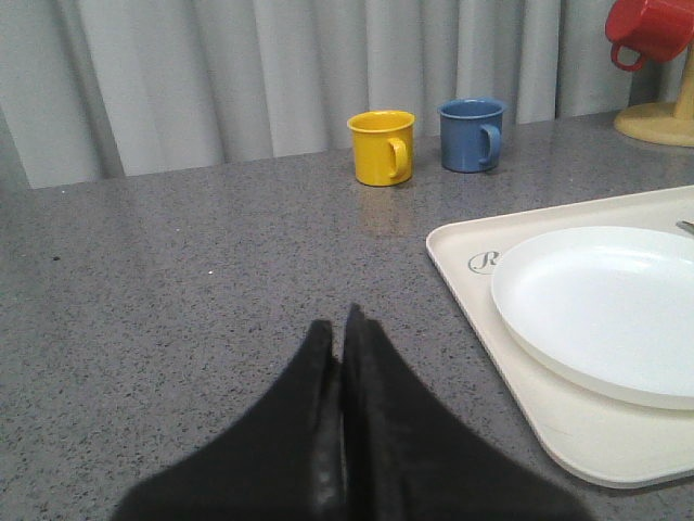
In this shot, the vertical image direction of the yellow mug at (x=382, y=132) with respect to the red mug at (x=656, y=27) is down.
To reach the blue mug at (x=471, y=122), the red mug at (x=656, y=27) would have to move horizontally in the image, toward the left.
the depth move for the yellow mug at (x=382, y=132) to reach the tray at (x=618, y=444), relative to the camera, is closer
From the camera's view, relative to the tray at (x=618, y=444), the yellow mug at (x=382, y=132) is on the left.
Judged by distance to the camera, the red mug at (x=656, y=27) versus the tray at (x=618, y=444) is farther.
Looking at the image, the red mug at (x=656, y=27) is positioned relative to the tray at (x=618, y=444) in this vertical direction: up.
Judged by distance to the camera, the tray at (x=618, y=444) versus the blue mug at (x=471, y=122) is closer.
